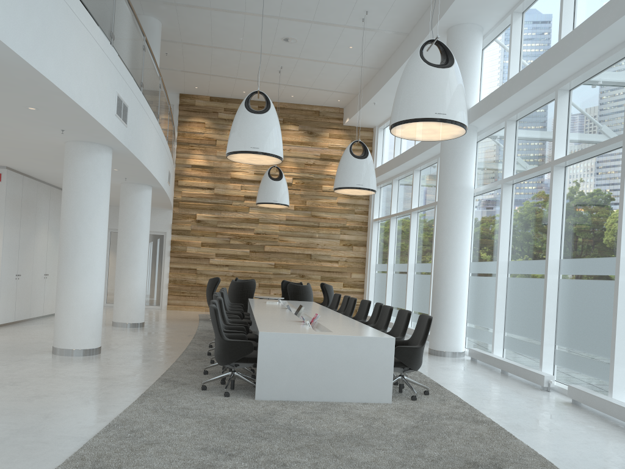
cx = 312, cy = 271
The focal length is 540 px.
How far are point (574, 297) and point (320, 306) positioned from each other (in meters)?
4.82

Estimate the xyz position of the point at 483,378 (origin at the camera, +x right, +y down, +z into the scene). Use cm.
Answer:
(250, 156, 791)

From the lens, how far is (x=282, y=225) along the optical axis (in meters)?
17.1

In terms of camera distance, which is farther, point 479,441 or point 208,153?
point 208,153

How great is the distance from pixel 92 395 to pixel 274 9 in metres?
8.66

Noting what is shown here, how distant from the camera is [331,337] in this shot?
587 cm

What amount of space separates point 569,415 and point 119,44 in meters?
7.43

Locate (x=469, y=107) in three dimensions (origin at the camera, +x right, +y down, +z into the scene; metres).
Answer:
(2.89, -3.02, 9.96)

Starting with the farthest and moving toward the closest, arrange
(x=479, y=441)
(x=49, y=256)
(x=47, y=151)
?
(x=49, y=256), (x=47, y=151), (x=479, y=441)

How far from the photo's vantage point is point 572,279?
7350 mm

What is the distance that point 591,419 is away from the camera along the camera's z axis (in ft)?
19.1

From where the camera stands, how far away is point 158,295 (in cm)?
1684

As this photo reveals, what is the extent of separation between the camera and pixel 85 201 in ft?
25.6

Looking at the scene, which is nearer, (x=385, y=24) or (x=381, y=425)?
(x=381, y=425)

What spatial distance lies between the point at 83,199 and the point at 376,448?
568cm

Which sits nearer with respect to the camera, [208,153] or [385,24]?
[385,24]

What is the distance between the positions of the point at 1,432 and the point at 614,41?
7.43 meters

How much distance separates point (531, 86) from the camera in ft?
25.8

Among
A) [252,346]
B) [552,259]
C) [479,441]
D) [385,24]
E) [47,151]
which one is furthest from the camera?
[385,24]

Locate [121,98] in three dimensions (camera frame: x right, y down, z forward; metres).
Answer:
(-2.67, -2.42, 7.55)

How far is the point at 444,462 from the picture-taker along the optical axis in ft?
13.6

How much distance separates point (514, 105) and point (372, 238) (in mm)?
8554

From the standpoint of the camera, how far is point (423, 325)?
6.51m
